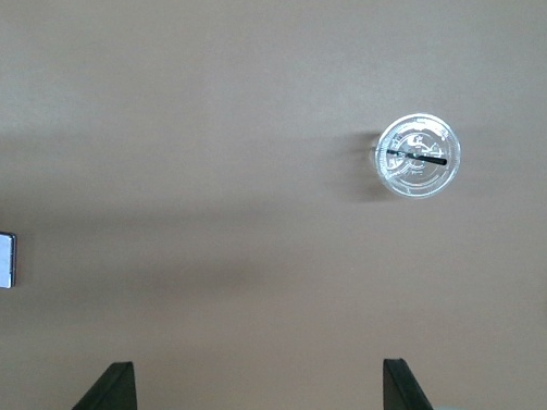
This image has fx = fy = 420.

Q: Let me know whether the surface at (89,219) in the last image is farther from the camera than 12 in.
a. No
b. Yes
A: b. Yes
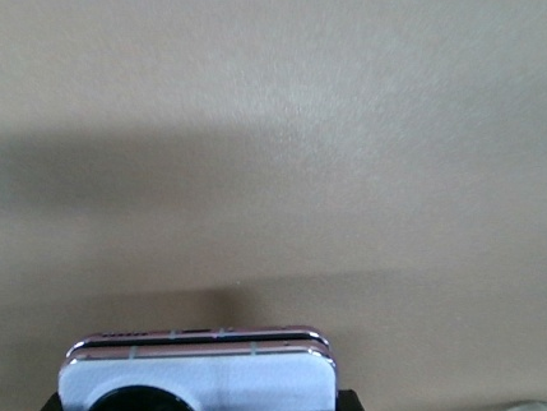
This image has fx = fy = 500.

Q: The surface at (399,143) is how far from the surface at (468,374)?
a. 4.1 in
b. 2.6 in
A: a. 4.1 in
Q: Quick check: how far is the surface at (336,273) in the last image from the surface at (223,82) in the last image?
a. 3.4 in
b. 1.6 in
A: a. 3.4 in
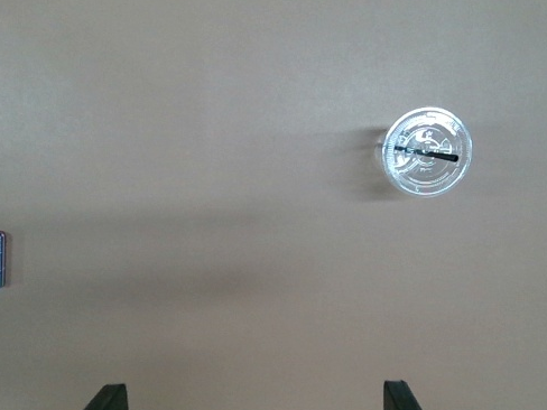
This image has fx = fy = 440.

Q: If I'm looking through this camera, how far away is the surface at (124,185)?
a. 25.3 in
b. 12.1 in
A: a. 25.3 in
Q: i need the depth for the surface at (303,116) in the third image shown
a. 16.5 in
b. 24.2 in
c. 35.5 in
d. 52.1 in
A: b. 24.2 in
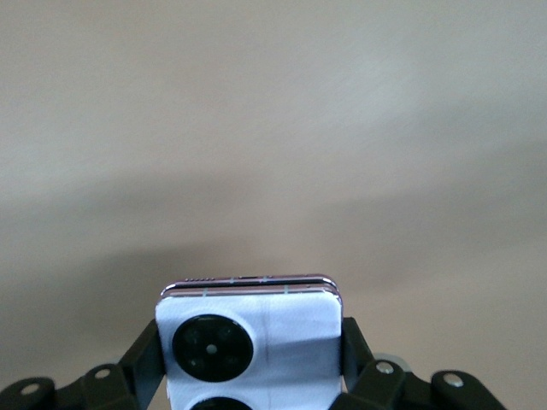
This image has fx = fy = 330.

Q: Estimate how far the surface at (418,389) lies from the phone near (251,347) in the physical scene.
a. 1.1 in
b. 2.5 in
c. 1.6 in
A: b. 2.5 in
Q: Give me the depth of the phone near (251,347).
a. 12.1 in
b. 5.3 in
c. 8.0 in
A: b. 5.3 in
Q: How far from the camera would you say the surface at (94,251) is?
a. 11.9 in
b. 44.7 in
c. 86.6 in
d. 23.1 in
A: a. 11.9 in
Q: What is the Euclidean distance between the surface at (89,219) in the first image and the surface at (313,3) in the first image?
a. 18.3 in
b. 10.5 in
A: a. 18.3 in
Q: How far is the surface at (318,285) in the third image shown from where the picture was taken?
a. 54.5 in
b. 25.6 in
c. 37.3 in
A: b. 25.6 in
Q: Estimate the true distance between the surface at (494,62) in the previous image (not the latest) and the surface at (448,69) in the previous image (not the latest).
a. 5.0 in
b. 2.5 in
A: b. 2.5 in
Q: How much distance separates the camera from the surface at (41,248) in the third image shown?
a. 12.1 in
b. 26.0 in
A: b. 26.0 in
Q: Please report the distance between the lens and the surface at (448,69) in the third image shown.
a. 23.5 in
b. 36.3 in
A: a. 23.5 in
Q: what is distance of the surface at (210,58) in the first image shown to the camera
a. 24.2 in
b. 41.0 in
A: a. 24.2 in
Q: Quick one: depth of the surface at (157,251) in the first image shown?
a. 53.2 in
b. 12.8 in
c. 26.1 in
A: c. 26.1 in
